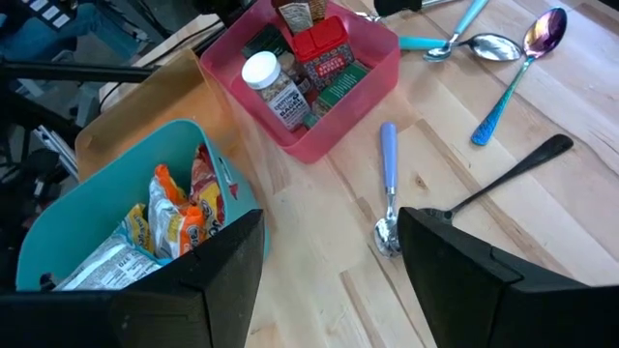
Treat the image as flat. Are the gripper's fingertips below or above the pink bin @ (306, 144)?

Below

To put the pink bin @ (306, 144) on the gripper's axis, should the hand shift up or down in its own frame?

Down

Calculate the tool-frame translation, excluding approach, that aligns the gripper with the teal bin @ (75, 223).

Left 31.3cm / down 15.0cm

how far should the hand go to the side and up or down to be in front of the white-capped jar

Left 5.5cm / up 2.8cm

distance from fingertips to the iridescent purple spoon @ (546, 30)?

38.4cm

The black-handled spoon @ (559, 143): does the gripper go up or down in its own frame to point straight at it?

Down

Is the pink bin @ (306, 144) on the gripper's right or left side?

Left

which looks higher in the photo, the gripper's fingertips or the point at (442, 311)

The gripper's fingertips

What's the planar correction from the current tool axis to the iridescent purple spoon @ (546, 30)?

Right 25.1cm / up 8.1cm

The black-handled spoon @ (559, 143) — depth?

30.7cm

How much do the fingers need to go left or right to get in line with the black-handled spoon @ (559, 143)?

Right 23.8cm

